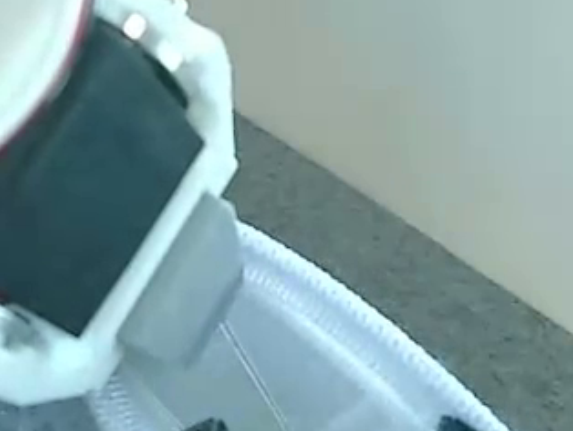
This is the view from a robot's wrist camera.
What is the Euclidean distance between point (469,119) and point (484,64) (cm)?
3.4 centimetres
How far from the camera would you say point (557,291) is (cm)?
48.9 centimetres
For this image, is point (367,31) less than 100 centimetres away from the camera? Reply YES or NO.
YES
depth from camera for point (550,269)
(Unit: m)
0.489 metres
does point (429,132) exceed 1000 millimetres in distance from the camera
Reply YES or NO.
NO
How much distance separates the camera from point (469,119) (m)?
0.500 metres
